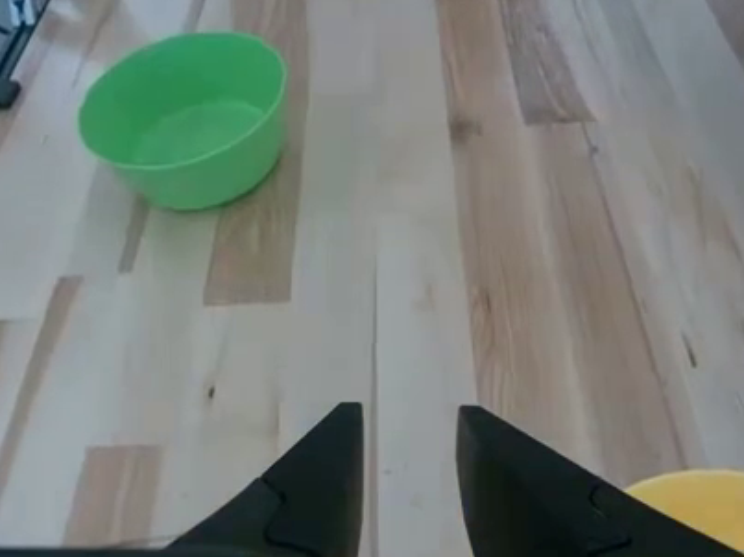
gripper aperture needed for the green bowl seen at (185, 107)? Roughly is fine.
12 centimeters
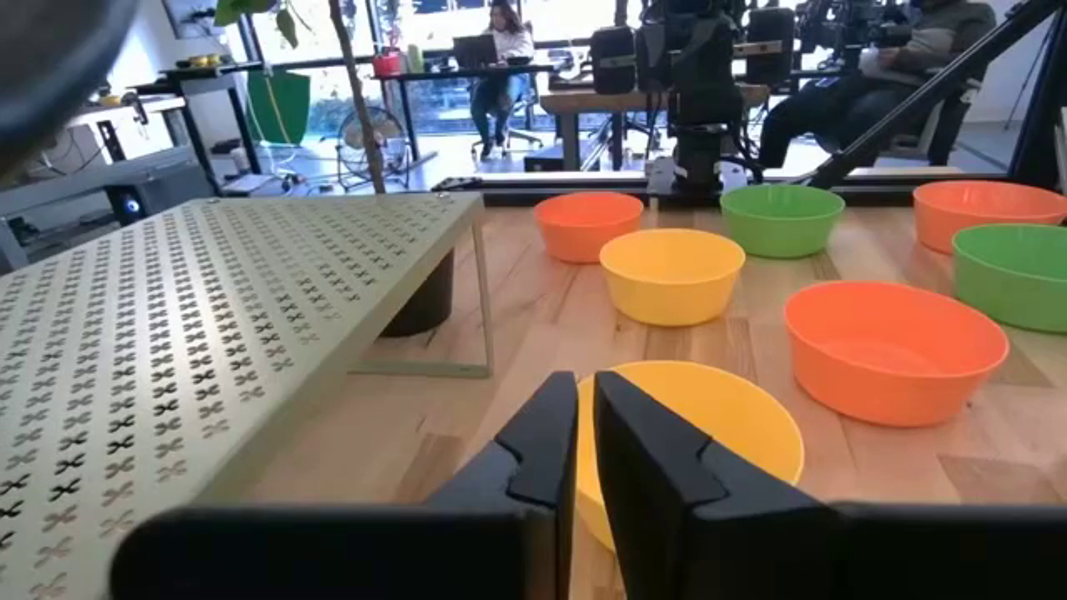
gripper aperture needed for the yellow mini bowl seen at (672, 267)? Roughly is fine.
10 centimeters
